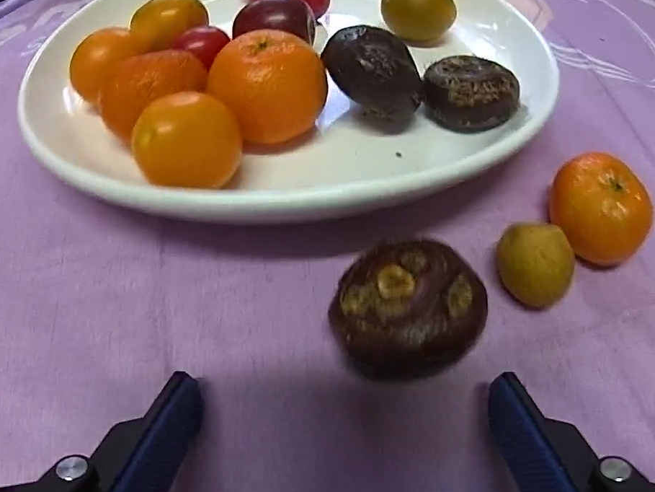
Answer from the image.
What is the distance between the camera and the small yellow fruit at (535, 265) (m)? The small yellow fruit at (535, 265) sits about 0.125 m away.
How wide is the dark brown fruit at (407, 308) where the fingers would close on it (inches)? I'd estimate 1.6 in.
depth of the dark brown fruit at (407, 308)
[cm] 11.1 cm or so.
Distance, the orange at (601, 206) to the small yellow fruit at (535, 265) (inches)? Roughly 1.5 in.
